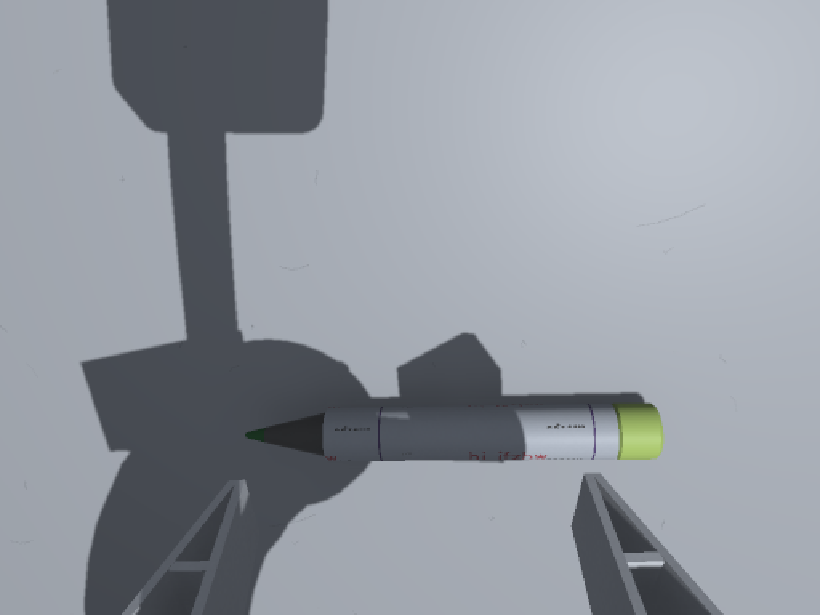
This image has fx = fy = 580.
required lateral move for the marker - Right
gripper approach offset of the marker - 4.4 cm
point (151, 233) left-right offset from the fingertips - Left: 7.5 cm
